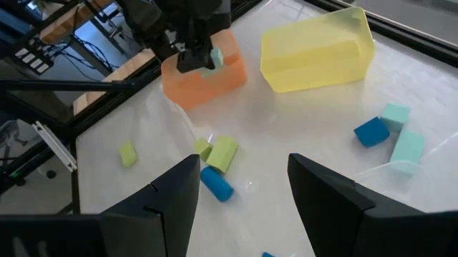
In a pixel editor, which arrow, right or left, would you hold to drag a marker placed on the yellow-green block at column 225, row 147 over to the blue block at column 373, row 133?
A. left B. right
B
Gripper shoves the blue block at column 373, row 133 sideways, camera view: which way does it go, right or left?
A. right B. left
A
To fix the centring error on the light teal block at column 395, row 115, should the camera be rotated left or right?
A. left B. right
B
